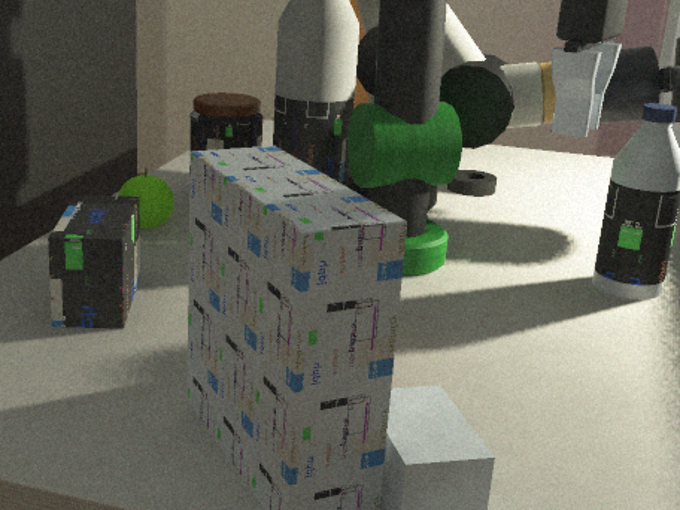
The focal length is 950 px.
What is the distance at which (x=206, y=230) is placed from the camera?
0.622m

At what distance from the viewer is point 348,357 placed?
53.4 cm

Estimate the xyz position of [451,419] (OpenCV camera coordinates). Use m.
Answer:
(0.070, 0.104, 0.603)

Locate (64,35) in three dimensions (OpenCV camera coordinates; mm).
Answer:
(-415, -332, 1407)

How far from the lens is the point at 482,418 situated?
0.713m

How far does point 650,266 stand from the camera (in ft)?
3.110

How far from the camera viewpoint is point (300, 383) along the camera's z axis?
52.4cm

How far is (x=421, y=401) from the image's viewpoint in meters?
0.622

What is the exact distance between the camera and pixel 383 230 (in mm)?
516

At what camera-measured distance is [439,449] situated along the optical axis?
0.569 m

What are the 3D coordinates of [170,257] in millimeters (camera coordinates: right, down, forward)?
(-177, 3, 981)

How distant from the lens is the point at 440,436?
584mm

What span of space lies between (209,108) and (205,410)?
1.783ft

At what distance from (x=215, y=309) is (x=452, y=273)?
0.419 metres
